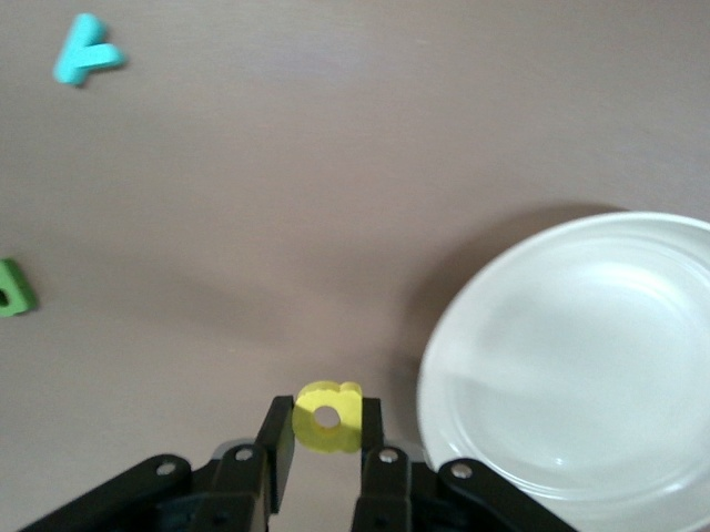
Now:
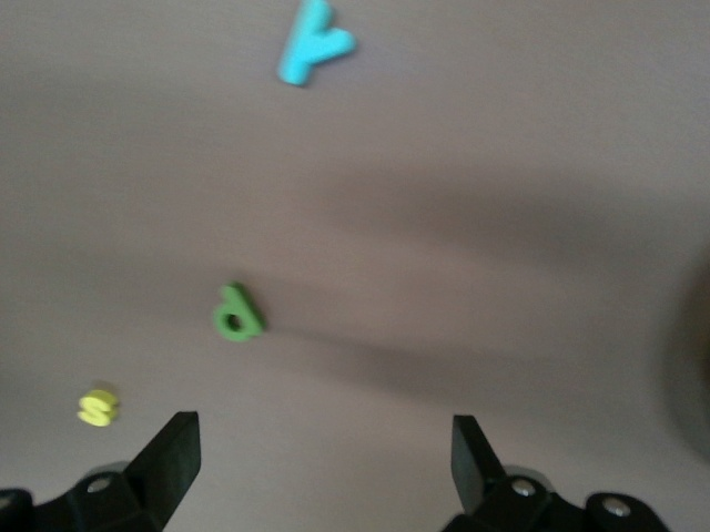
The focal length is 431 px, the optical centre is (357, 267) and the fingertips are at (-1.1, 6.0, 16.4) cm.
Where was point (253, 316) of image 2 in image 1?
[20, 292]
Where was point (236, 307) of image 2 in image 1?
[3, 281]
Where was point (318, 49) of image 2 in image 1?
[87, 57]
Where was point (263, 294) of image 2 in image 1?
[34, 271]
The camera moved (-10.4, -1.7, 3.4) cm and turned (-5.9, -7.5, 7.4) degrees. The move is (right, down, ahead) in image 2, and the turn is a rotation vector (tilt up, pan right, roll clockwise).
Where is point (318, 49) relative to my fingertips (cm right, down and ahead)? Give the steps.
In image 1: (87, 57)
Lens distortion: small
Without the rotation = (87, 57) rotated by (5.9, 7.5, -7.4) degrees = (122, 51)
Parallax in x = 122 − 318 = -196 px
Pixels from centre = 122 − 357 = -235 px
Depth = (focal length × move right − pixels from centre × move ahead) ÷ parallax = (431 × (-10.4) − (-235) × 3.4) ÷ (-196) = (-4482.4 − (-799)) ÷ (-196) = -3683.4 ÷ (-196) = 18.8 cm
Right of the camera = (x − centre x) × depth ÷ focal length = (318 − 357) × 18.8 ÷ 431 = -1.7 cm
Down from the camera = (y − centre y) × depth ÷ focal length = (49 − 267) × 18.8 ÷ 431 = -9.5 cm
Offset = (right, down, depth) − fingertips = (-1.7, -9.5, 18.8) − (-1.1, 6.0, 16.4) = (-0.6, -15.5, 2.4) cm
Would closing now pinch that exact spot? no
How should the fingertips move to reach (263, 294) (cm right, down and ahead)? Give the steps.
In image 1: (34, 271)
Lens distortion: small
Without the rotation = (34, 271) rotated by (5.9, 7.5, -7.4) degrees = (115, 263)
Parallax in x = 115 − 263 = -148 px
Pixels from centre = 115 − 357 = -242 px
Depth = (focal length × move right − pixels from centre × move ahead) ÷ parallax = (431 × (-10.4) − (-242) × 3.4) ÷ (-148) = (-4482.4 − (-822.8)) ÷ (-148) = -3659.6 ÷ (-148) = 24.7 cm
Right of the camera = (x − centre x) × depth ÷ focal length = (263 − 357) × 24.7 ÷ 431 = -5.4 cm
Down from the camera = (y − centre y) × depth ÷ focal length = (294 − 267) × 24.7 ÷ 431 = 1.5 cm
Offset = (right, down, depth) − fingertips = (-5.4, 1.5, 24.7) − (-1.1, 6.0, 16.4) = (-4.3, -4.5, 8.3) cm
Would closing now pinch that exact spot? no
